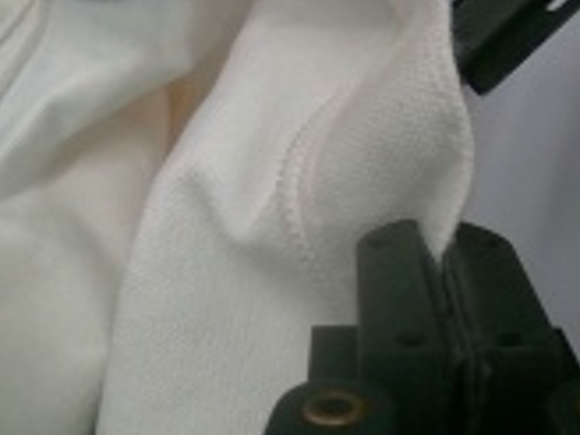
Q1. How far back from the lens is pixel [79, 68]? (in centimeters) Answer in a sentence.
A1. Pixel [79, 68] sits 23.6 cm from the camera.

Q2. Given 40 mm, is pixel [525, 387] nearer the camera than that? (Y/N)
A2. N

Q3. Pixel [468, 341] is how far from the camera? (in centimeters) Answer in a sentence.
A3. Pixel [468, 341] has a depth from the camera of 8.3 cm.

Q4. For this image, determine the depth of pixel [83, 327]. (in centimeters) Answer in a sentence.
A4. The camera is separated from pixel [83, 327] by 23.0 cm.

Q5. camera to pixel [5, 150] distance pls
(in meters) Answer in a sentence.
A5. Pixel [5, 150] is at a depth of 0.234 m.

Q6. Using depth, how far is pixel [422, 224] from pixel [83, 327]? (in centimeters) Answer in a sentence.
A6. A straight line from pixel [422, 224] to pixel [83, 327] would be 13.7 cm long.

